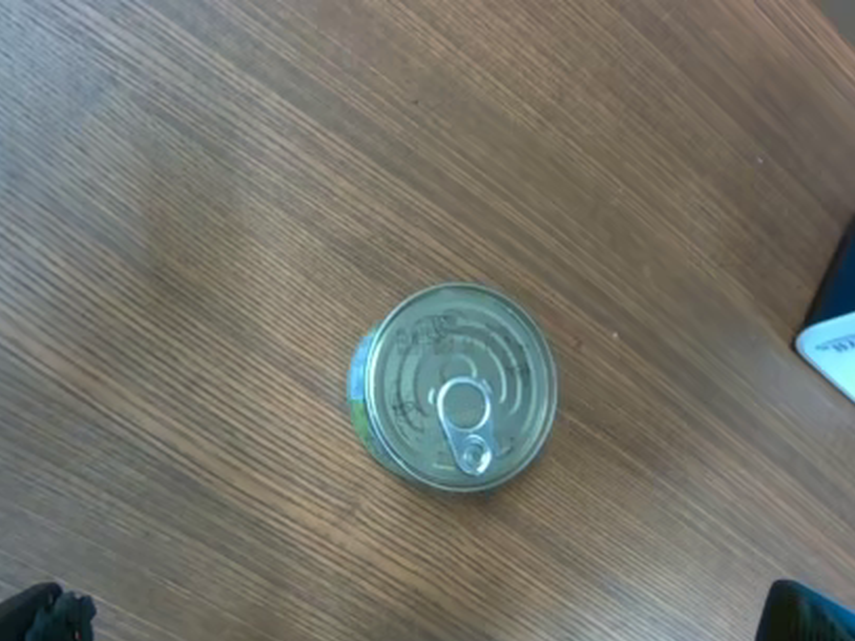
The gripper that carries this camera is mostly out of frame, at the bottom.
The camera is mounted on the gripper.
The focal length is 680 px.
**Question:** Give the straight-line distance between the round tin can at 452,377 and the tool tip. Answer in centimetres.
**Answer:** 16 centimetres.

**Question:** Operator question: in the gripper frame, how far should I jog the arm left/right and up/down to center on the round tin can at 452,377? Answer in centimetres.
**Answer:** Right 1 centimetre / down 4 centimetres.

